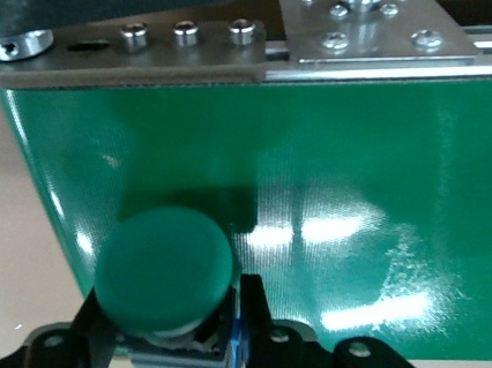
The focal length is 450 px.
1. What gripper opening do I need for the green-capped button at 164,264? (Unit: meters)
0.04
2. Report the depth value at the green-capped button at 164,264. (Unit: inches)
5
